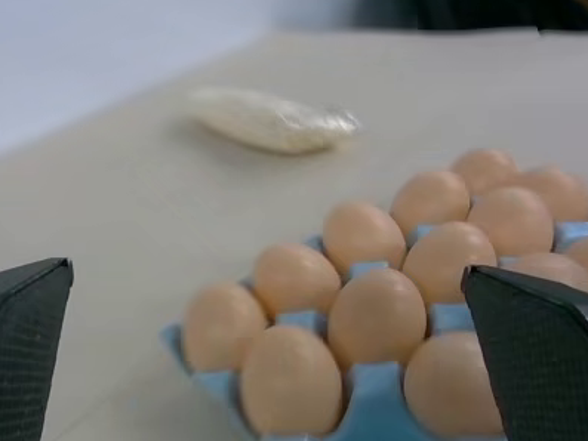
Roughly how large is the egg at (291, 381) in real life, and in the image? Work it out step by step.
Actual span ≈ 4.1 cm
Opposite edges: (291, 326), (291, 434)
Apparent span = 434 - 326 = 108 px
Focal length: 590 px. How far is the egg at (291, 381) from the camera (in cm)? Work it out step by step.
Distance from the camera = focal length × actual span / apparent span = 590 × 4.1 / 108 = 22.4 cm
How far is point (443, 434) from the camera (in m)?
0.198
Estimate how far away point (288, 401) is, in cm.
21.4
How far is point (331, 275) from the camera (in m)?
0.274
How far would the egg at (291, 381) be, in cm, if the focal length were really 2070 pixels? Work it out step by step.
Distance from the camera = focal length × actual span / apparent span = 2070 × 4.1 / 108 = 78.6 cm
